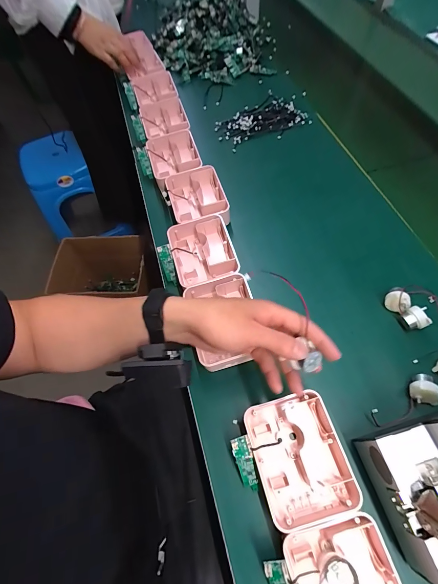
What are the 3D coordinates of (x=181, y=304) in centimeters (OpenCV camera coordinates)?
(-3.9, 1.3, 30.6)

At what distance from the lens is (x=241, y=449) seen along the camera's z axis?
0.35m

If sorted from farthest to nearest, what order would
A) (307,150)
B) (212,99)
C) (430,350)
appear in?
(212,99)
(307,150)
(430,350)

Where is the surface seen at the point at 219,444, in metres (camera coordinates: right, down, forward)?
(0.001, 0.207, 0.396)

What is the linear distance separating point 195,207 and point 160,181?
0.293 ft

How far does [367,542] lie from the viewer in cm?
31.6

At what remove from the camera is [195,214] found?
57.0cm

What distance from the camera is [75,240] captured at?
1.12 meters

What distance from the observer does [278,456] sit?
36.6 cm

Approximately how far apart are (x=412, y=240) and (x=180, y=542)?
1.979ft

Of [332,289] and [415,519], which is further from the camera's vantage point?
[332,289]

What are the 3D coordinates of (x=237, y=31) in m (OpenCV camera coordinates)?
(0.049, -0.683, 0.765)

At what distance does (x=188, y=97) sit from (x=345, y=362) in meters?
0.74

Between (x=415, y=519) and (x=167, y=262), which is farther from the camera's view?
(x=167, y=262)

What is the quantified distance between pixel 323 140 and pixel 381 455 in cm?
59.0

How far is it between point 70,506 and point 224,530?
18.4 cm

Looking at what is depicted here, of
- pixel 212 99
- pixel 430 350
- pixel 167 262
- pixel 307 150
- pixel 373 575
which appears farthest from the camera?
pixel 212 99

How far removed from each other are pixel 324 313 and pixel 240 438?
0.882 ft

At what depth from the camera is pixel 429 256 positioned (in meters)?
0.48

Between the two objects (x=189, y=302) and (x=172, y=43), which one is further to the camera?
(x=172, y=43)

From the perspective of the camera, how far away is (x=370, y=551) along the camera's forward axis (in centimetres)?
31.3

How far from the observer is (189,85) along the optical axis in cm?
78.5

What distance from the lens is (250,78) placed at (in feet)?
2.51
